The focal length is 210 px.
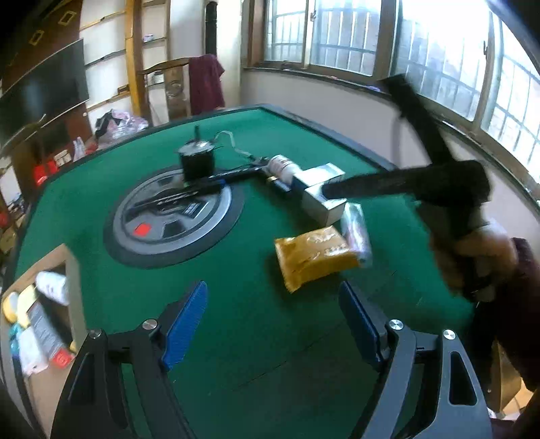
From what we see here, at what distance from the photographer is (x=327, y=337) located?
0.17 m

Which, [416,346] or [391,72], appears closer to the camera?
[416,346]

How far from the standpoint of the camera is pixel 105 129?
3.833 feet

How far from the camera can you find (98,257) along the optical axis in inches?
8.23

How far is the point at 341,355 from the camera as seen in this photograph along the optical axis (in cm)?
15.7

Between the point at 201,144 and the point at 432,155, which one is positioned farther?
the point at 201,144

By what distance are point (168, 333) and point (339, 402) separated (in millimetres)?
158

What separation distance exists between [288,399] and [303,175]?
0.27m

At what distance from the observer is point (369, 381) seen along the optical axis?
137 millimetres

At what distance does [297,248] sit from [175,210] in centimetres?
18.3

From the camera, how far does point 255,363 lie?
6.02 inches

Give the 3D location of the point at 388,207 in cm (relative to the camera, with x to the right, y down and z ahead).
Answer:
(19.9, -3.8, 30.9)

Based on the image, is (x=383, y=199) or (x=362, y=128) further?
(x=362, y=128)

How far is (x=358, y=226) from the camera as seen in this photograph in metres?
0.25

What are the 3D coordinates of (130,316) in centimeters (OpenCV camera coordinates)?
(-14.7, 9.0, 16.7)

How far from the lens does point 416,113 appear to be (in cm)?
12.4

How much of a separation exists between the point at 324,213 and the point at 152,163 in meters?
0.37
